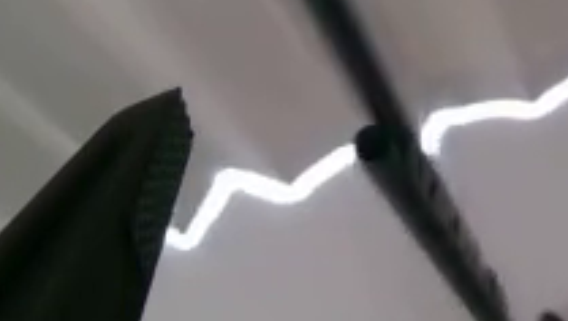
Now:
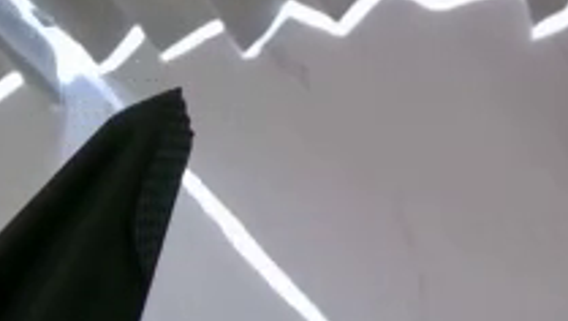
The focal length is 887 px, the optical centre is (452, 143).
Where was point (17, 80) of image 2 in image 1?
out of view
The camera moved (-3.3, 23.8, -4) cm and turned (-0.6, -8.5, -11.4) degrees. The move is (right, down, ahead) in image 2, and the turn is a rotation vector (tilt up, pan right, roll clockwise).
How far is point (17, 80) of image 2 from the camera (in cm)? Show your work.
Same point in image 1: out of view, so can't triangulate
Depth by eye ~ 166.3 cm
